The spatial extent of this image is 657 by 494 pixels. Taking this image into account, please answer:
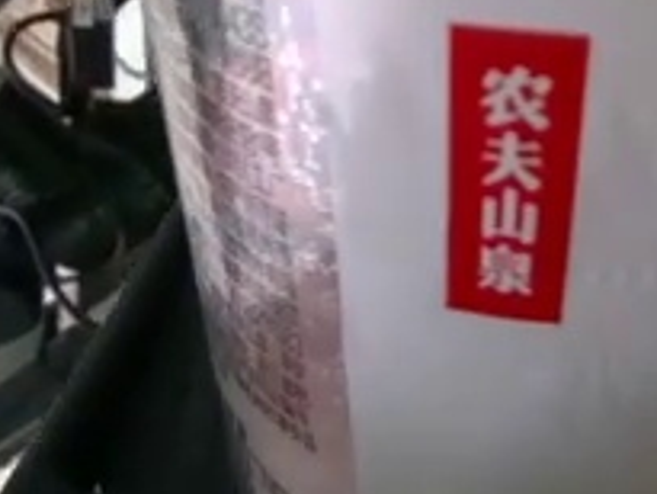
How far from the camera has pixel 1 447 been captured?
0.68 m

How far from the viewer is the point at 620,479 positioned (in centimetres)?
7.3

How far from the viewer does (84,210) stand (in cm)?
59.7

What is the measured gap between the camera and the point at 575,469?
0.238 feet

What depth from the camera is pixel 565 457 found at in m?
0.07

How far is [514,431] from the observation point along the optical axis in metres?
0.07

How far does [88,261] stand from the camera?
613 millimetres

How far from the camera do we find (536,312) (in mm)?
64
